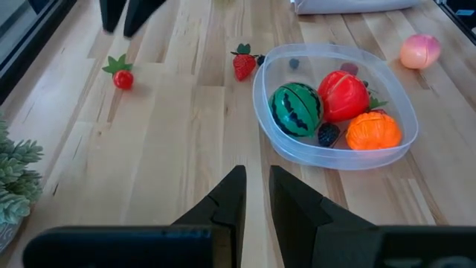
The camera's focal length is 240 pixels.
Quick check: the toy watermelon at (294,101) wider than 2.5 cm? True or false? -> True.
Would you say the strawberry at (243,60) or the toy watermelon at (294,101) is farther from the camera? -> The strawberry.
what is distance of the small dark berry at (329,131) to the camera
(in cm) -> 26.6 cm.
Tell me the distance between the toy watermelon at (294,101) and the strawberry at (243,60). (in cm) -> 12.4 cm.
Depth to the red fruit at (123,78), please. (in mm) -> 309 mm.
